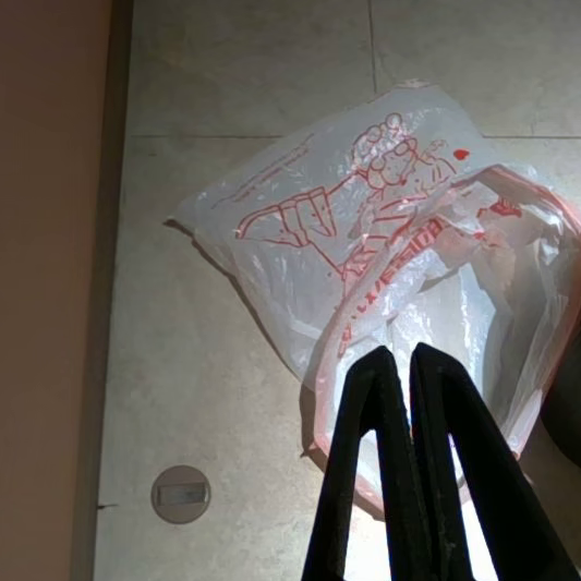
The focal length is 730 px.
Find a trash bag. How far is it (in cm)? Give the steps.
Location: (390, 243)
Edges: (286, 362), (562, 199)
Size in pixels = √((562 − 286)² + (362 − 199)²) = 321 px
True size ≈ 32.8 cm
Distance = focal length × true size ÷ size in pixels = 730 × 32.8 ÷ 321 = 74.6 cm
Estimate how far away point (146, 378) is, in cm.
79.6
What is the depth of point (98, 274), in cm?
78.4
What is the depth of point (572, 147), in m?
0.981
